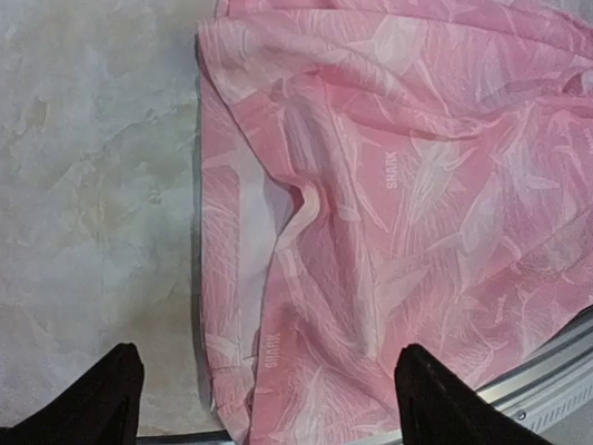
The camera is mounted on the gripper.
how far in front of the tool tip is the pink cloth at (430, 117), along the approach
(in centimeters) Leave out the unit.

17.6

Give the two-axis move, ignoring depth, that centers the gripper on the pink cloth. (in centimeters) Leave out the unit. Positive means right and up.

(11.1, 1.9)

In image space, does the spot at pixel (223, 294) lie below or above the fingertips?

above

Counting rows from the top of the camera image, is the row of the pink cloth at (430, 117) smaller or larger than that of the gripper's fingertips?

smaller

